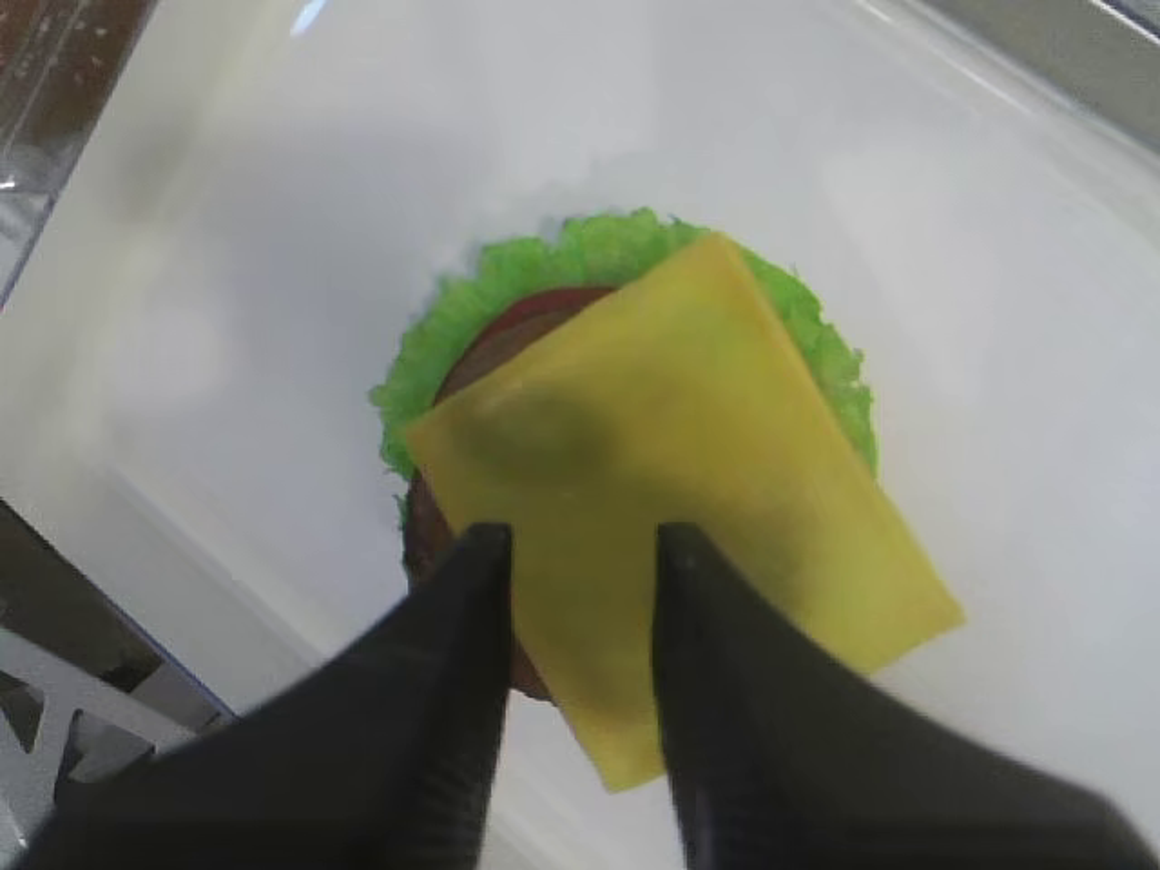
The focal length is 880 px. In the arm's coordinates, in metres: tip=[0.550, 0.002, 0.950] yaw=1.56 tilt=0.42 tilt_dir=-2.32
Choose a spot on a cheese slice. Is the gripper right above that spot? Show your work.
Cheese slice: at (671, 403)
Where the gripper would land: (714, 498)
Gap right in the picture ≈ -0.001 m
Gap up in the picture ≈ 0.028 m
Picture right, in the arm's axes = (cos(yaw), sin(yaw)) = (cos(1.56), sin(1.56)) = (0.011, 1.000)
Picture up, in the arm's axes = (-sin(yaw), cos(yaw)) = (-1.000, 0.011)
Move = gap right · picture right + gap up · picture up = -0.001 · (0.011, 1.000) + 0.028 · (-1.000, 0.011) = (-0.028, -0.001) m
Goal = tip + move = (0.550, 0.002) + (-0.028, -0.001) = (0.522, 0.001) m
Length of the move = √((-0.028)² + (-0.001)²) = 0.028 m
Lined up (within 0.02 m)? 0.028 ≥ 0.02, so no
